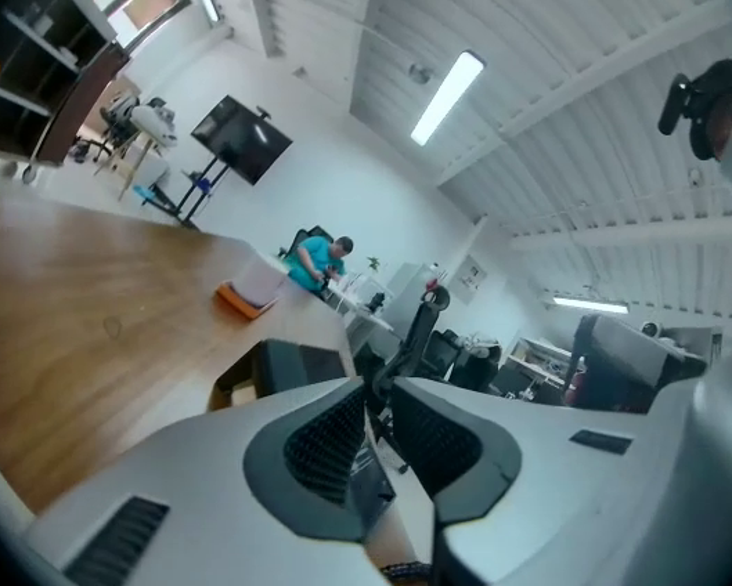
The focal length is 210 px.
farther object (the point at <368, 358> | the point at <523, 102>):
point at <368, 358>
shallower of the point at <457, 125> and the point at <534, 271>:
point at <457, 125>
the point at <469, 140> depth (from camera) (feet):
6.0
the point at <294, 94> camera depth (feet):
7.4
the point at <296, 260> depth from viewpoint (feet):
6.9
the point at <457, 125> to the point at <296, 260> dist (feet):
7.7
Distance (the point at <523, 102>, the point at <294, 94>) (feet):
10.2
